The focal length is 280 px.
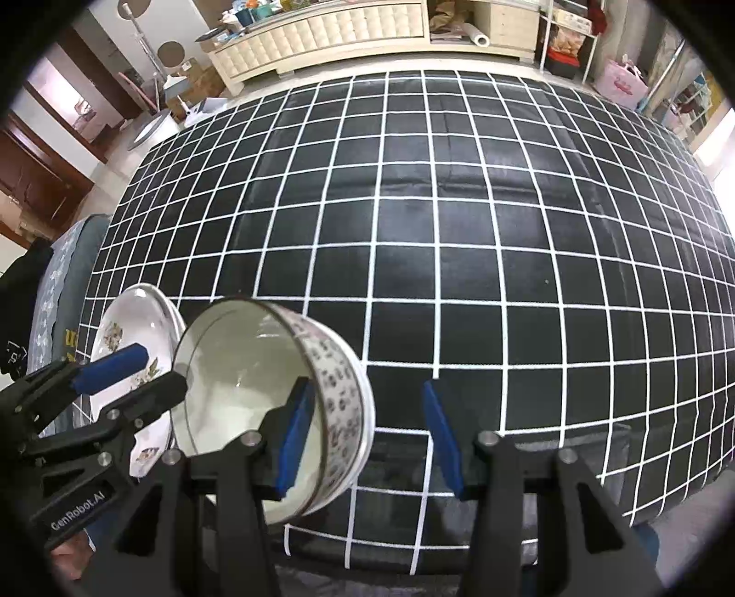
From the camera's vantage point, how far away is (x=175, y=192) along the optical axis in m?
0.300

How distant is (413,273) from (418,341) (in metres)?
0.052

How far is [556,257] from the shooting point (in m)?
0.189

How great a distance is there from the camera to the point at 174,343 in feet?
0.570

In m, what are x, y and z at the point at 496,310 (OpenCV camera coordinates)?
(0.093, -0.001, 0.188)

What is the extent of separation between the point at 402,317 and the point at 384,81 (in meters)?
0.330

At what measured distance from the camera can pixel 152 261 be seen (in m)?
0.270

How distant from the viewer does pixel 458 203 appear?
0.217 meters

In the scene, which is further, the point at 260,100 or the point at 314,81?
the point at 314,81

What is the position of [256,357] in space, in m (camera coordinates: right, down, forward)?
(-0.060, 0.025, 0.143)

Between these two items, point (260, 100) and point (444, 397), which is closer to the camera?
point (444, 397)

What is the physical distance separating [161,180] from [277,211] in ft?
0.912

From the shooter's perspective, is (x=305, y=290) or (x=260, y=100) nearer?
(x=305, y=290)

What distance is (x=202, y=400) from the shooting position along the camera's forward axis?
13.4 centimetres

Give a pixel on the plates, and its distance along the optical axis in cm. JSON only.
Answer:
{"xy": [138, 318], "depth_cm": 21.3}

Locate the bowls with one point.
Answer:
[274,401]

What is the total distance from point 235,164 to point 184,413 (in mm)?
293

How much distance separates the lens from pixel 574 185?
0.203 metres

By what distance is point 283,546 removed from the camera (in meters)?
0.159
